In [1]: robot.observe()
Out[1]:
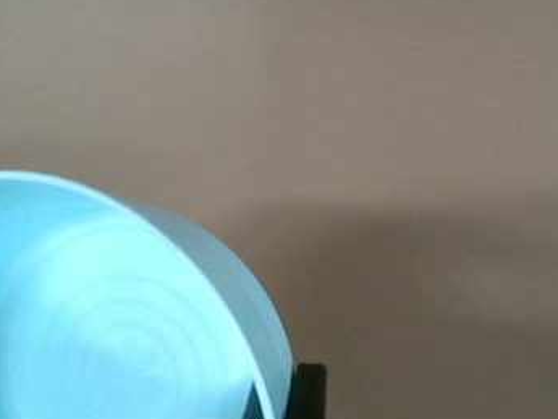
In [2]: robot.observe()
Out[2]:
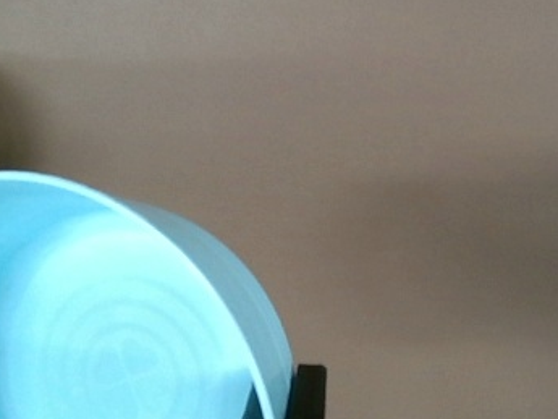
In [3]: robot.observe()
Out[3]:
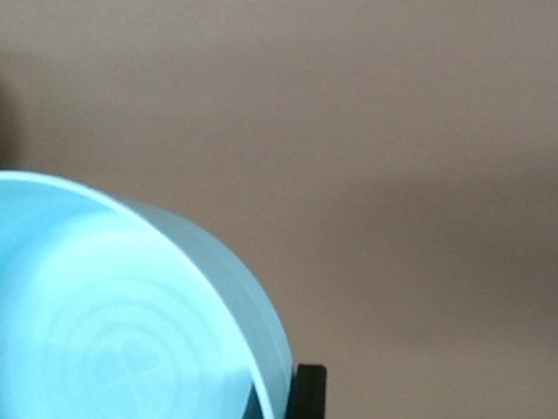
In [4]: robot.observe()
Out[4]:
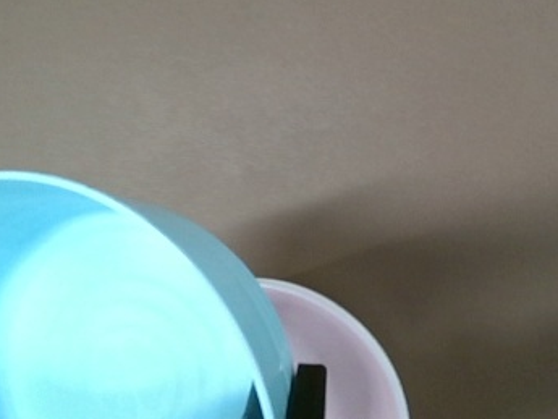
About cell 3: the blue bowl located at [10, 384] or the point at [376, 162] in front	The blue bowl located at [10, 384]
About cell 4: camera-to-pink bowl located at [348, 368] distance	26.4 cm
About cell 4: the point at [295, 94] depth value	28.6 cm
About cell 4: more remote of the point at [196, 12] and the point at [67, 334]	The point at [196, 12]
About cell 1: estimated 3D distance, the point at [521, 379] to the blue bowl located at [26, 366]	20.5 cm
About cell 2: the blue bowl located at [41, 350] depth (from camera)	18.9 cm
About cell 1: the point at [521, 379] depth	27.8 cm
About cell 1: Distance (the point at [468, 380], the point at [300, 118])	14.1 cm
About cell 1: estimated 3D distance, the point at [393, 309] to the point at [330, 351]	3.5 cm
